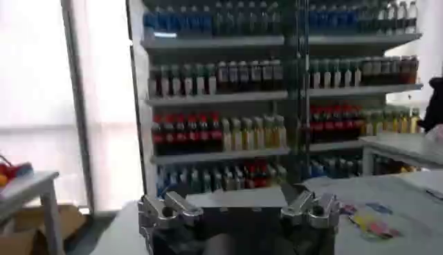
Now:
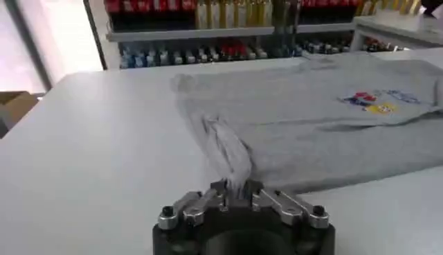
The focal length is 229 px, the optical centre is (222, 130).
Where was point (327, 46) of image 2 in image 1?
[341, 161]
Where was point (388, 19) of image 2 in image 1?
[390, 139]
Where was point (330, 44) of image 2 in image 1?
[344, 159]
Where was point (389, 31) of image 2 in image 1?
[393, 151]
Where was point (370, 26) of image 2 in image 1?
[376, 146]
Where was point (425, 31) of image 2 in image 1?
[424, 152]
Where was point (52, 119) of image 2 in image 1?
[118, 244]
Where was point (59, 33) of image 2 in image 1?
[111, 155]
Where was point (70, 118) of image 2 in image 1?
[131, 243]
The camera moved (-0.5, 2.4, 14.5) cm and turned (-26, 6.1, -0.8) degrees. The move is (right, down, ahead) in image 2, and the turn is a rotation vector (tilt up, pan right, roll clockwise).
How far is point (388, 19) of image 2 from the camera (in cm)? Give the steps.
In image 1: (390, 139)
Lens distortion: small
With the camera's turn undone = (390, 139) rotated by (26, -6.1, 0.8) degrees = (368, 35)
Disparity in x = 368 - 388 = -20 px
Pixels from centre = 368 - 222 = 146 px
Depth = (focal length * move right - pixels from centre * move ahead) / disparity = (229 * (-0.5) - 146 * 14.5) / (-20) = (-114.5 - 2117) / (-20) = -2231.5 / (-20) = 111.6 cm
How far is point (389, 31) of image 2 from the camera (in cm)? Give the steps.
In image 1: (393, 151)
Lens distortion: small
With the camera's turn undone = (393, 151) rotated by (26, -6.1, 0.8) degrees = (367, 48)
Disparity in x = 367 - 389 = -22 px
Pixels from centre = 367 - 222 = 145 px
Depth = (focal length * move right - pixels from centre * move ahead) / disparity = (229 * (-0.5) - 145 * 14.5) / (-22) = (-114.5 - 2102.5) / (-22) = -2217 / (-22) = 100.8 cm
